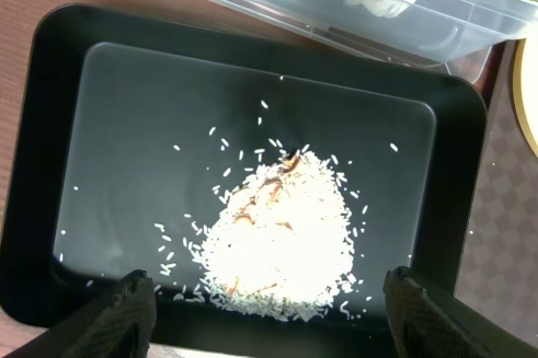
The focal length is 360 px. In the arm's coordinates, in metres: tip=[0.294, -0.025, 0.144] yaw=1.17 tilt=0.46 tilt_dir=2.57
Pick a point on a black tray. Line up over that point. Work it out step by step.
Black tray: pixel (140, 80)
Going straight down, the gripper lands at: (246, 209)
Gap right in the picture: about -0.072 m
Gap up in the picture: about 0.087 m
Picture right, in the arm's axes = (cos(yaw), sin(yaw)) = (cos(1.17), sin(1.17)) = (0.390, 0.921)
Picture up, in the arm's axes = (-sin(yaw), cos(yaw)) = (-0.921, 0.390)
Move = gap right * picture right + gap up * picture up = -0.072 * (0.390, 0.921) + 0.087 * (-0.921, 0.390) = (-0.108, -0.032) m
Goal = tip + move = (0.294, -0.025) + (-0.108, -0.032) = (0.186, -0.057) m
Length of the move = sqrt((-0.108)^2 + (-0.032)^2) = 0.113 m
Lined up before the move (within 0.02 m)? 0.113 >= 0.02, so no
